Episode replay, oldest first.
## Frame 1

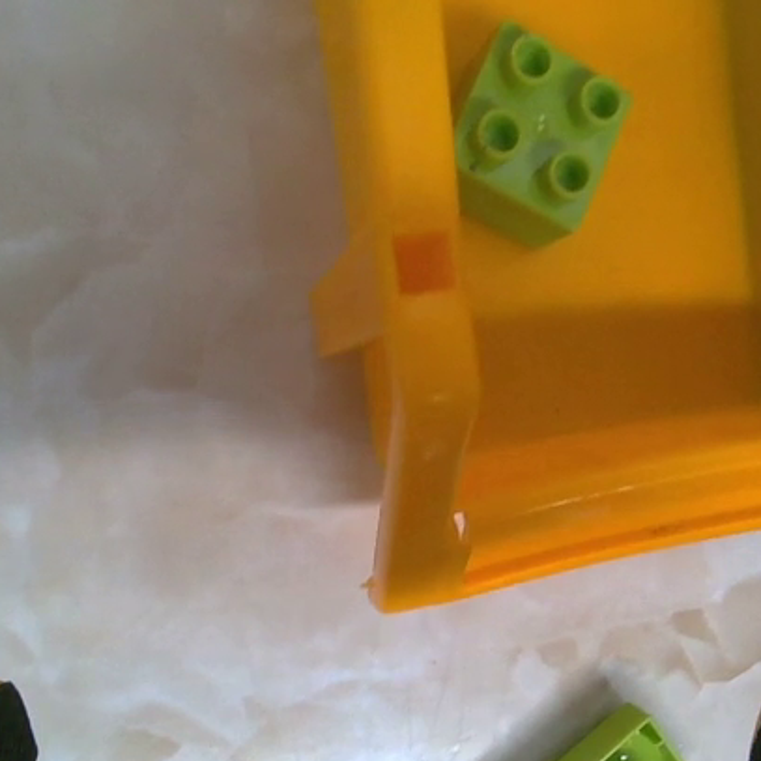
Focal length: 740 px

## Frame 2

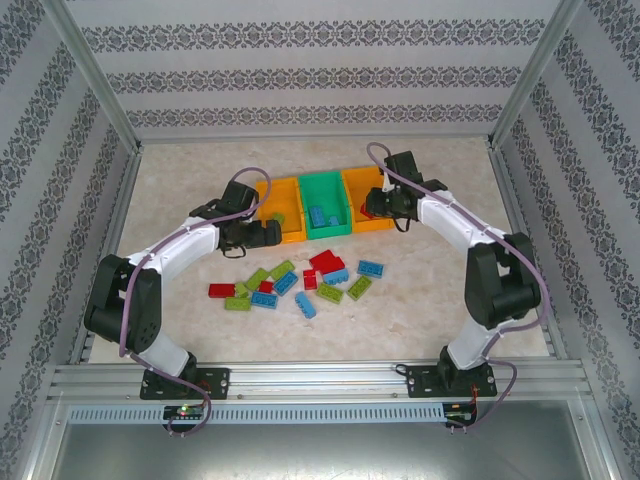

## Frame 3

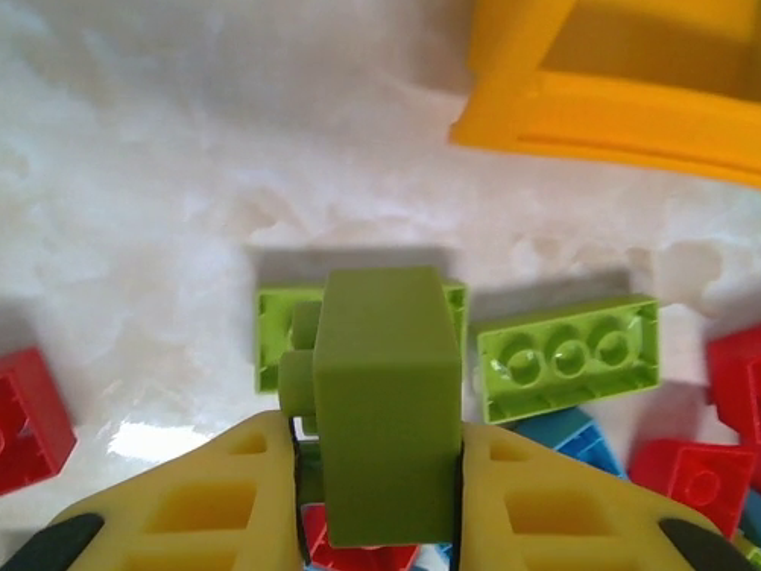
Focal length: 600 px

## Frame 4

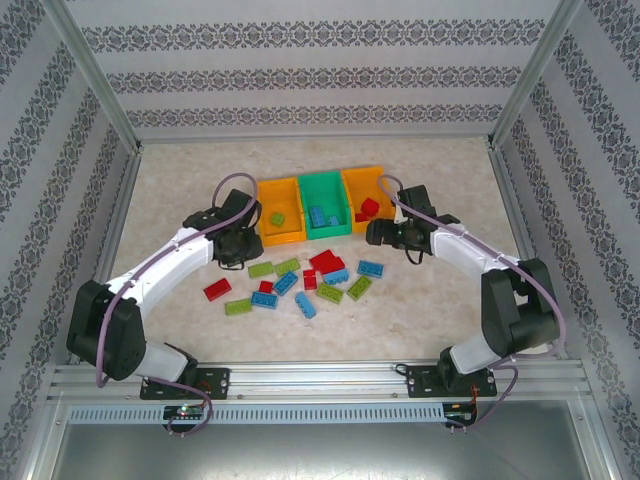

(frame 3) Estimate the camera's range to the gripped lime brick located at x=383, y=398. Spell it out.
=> three inches
